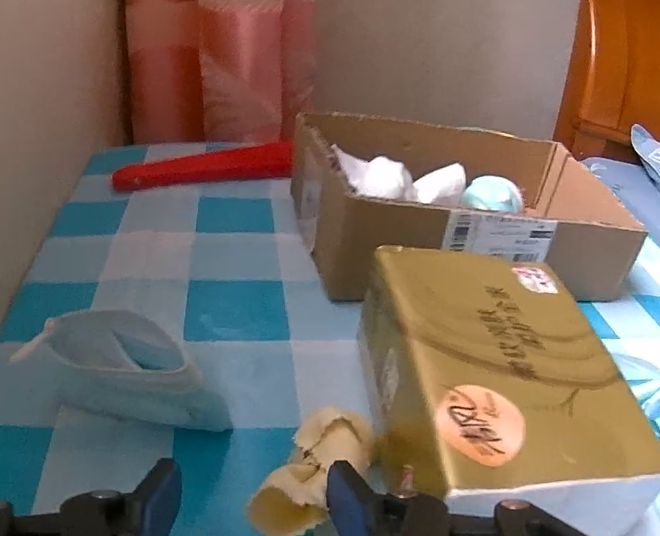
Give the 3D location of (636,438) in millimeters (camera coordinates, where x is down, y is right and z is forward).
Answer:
(53, 109, 148)

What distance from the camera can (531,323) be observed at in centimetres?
19.2

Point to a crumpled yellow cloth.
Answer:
[316, 473]

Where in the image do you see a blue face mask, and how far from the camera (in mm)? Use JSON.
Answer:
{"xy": [130, 370], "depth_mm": 167}

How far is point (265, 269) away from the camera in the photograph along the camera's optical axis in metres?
0.309

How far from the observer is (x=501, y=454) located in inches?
5.37

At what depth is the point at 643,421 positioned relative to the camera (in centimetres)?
15.5

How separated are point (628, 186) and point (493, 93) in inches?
15.87

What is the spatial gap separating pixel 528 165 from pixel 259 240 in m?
0.236

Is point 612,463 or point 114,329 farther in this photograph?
point 114,329

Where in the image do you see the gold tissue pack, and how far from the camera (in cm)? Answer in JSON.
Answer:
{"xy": [501, 370], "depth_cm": 16.6}

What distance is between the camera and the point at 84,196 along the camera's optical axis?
373 mm

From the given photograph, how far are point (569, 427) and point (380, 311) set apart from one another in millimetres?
93

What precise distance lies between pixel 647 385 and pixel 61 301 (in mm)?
319

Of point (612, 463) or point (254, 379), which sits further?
point (254, 379)

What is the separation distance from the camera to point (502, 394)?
0.157 meters

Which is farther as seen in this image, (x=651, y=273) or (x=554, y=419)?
(x=651, y=273)

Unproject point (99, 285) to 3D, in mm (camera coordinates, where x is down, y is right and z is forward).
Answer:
(7, -134, 278)

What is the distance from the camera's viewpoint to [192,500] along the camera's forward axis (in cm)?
17.2

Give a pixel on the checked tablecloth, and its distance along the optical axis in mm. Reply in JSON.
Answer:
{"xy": [247, 301], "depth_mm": 280}

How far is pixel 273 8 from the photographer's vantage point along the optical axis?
1.573 ft
